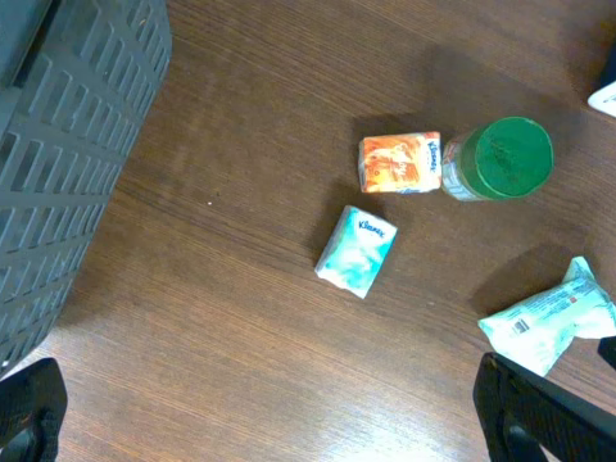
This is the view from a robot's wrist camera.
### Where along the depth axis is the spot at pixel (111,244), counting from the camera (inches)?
About 15.7 inches

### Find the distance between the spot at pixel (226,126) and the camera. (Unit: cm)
About 40.9 centimetres

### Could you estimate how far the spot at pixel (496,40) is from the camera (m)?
About 0.437 metres

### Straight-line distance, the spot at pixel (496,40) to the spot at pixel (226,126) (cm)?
About 28.7 centimetres

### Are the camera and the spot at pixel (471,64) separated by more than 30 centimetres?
Yes

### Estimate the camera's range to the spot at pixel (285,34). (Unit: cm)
About 41.3 centimetres

